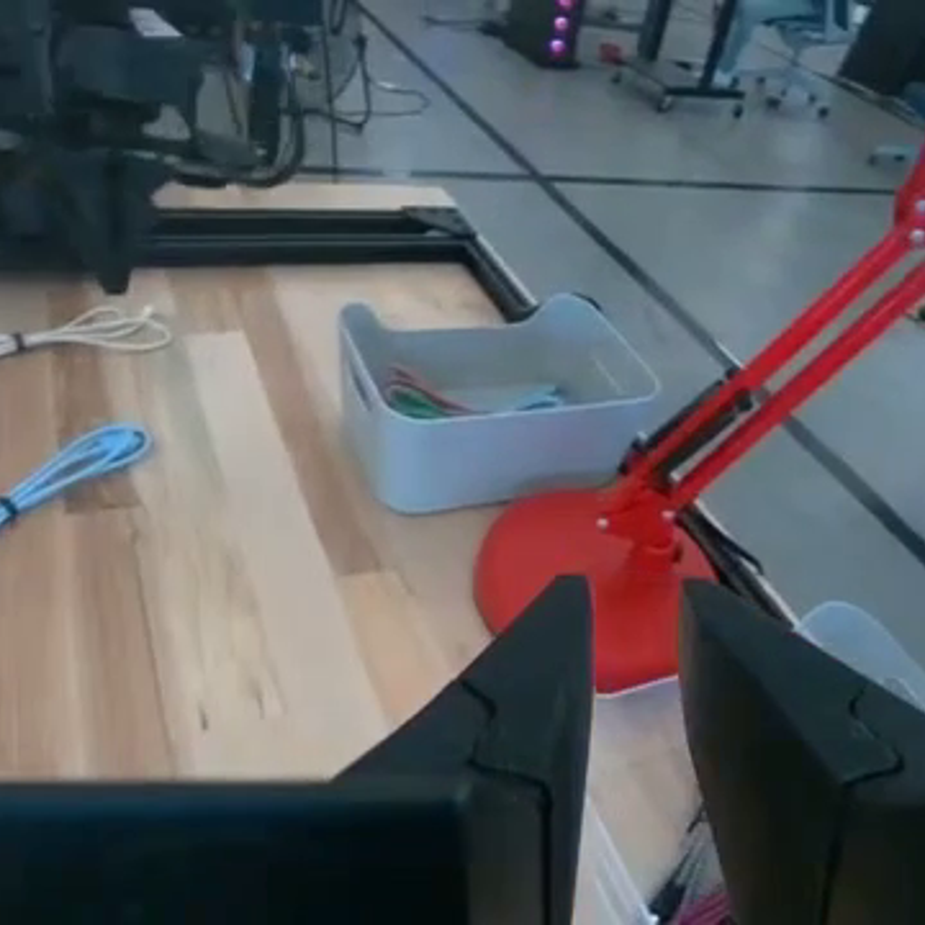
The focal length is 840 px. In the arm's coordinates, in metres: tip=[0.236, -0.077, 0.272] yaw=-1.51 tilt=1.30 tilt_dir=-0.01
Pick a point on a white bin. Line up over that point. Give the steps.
White bin: at (443, 463)
Where the gripper would land: below the image
Error right in the image ≈ -0.027 m
Error up in the image ≈ 0.337 m
Image right, in the arm's axes = (cos(yaw), sin(yaw)) = (cos(-1.51), sin(-1.51)) = (0.061, -0.998)
Image up, in the arm's axes = (-sin(yaw), cos(yaw)) = (0.998, 0.061)
Move = error right × image right + error up × image up = -0.027 × (0.061, -0.998) + 0.337 × (0.998, 0.061) = (0.335, 0.048) m
Goal = tip + move = (0.236, -0.077) + (0.335, 0.048) = (0.571, -0.029) m
Length of the move = √(0.335² + 0.048²) = 0.338 m
Lined up to begin with (within 0.02 m)? 0.338 ≥ 0.02, so no
